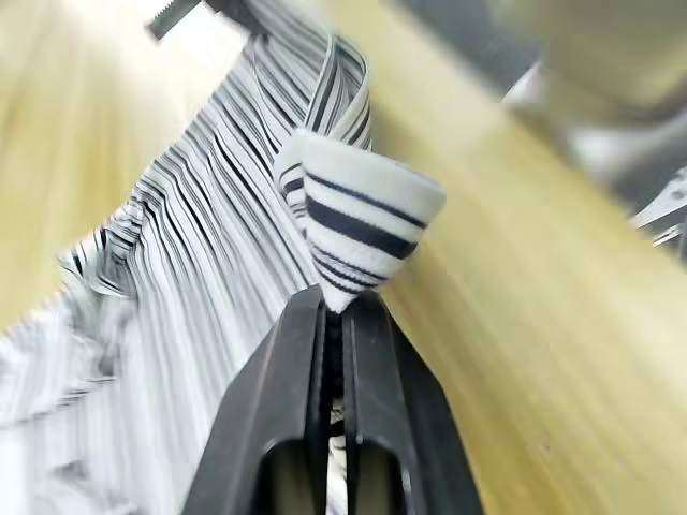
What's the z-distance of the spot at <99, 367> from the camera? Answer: 195 millimetres
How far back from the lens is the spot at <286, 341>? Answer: 63 millimetres
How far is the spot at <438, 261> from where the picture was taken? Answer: 184 millimetres
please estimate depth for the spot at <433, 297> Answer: 176 millimetres
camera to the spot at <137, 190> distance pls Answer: 242 millimetres
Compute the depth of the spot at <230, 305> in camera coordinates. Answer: 181 millimetres
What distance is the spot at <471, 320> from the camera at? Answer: 165 millimetres
